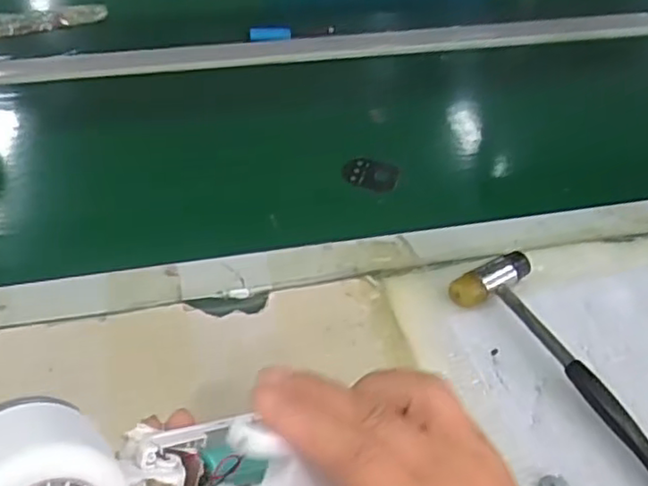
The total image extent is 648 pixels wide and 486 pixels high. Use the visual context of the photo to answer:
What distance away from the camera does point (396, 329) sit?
1.556ft

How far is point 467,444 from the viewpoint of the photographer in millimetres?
254

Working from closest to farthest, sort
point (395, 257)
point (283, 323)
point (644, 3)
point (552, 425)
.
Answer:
point (552, 425) < point (283, 323) < point (395, 257) < point (644, 3)

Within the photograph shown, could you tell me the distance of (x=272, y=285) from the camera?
0.502 meters

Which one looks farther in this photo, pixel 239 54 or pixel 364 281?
pixel 239 54

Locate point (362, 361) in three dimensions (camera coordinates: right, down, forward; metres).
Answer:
(0.027, 0.083, 0.458)

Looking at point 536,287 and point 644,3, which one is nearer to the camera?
point 536,287

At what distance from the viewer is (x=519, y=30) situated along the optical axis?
0.804m

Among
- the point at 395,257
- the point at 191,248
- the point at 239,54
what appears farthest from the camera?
the point at 191,248

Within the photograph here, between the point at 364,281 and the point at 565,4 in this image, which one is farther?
the point at 565,4

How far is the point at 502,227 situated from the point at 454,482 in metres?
0.348

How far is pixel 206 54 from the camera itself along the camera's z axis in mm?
785

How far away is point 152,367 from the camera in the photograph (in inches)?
17.46

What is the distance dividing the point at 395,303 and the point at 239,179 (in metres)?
0.421

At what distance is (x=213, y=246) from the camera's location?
92.6 centimetres

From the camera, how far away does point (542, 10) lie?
1.116 m

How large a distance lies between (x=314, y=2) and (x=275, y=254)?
0.590 metres

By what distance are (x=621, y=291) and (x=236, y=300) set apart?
0.953 feet

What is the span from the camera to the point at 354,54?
2.558ft

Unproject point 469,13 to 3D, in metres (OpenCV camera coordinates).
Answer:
(0.235, -0.369, 1.055)

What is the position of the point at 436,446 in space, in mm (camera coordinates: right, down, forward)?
(43, 78, 250)

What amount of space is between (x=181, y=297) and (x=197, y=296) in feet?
0.039

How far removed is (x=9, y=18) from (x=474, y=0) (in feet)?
2.239
